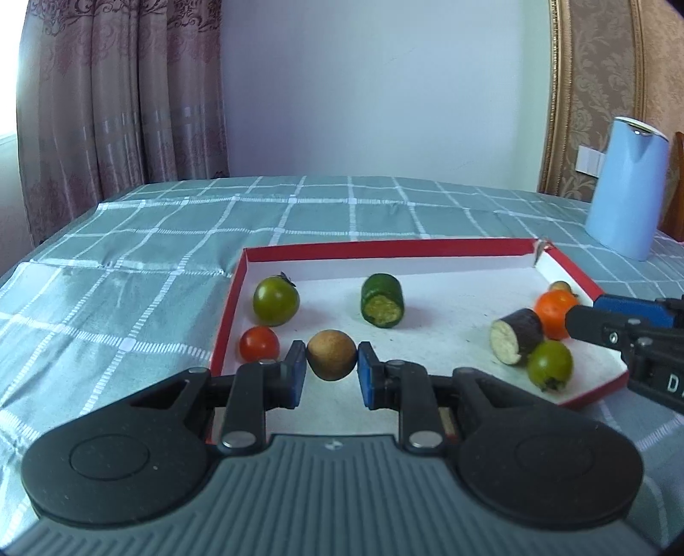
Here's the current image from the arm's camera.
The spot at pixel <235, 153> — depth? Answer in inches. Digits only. 48.9
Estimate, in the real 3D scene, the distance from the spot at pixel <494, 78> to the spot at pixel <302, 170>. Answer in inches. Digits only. 31.6
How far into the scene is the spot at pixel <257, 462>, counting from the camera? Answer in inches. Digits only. 2.1
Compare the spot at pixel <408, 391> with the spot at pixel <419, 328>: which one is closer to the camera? spot at pixel <408, 391>
